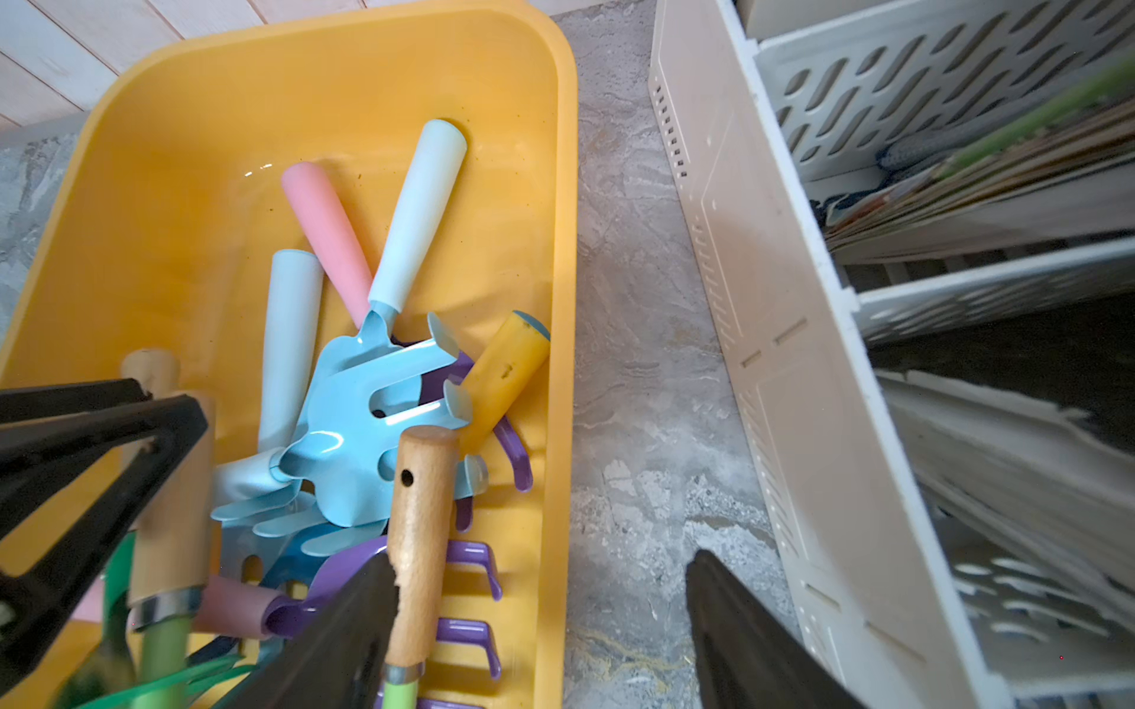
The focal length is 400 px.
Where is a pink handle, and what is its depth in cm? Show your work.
Location: (309, 190)
Edge pixels: (314, 252), (353, 232)
Apparent span = √((353 − 314)² + (252 − 232)²) = 44 px
Actual span ≈ 2.3 cm
Distance = focal length × actual span / apparent span = 400 × 2.3 / 44 = 20.9 cm
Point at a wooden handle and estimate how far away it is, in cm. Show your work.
Location: (427, 444)
Edge pixels: (388, 543), (445, 550)
Apparent span = √((445 − 388)² + (550 − 543)²) = 57 px
Actual span ≈ 2.1 cm
Distance = focal length × actual span / apparent span = 400 × 2.1 / 57 = 14.7 cm
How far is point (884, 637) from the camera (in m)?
0.11
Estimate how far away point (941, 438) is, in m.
0.11
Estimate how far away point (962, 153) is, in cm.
11.1
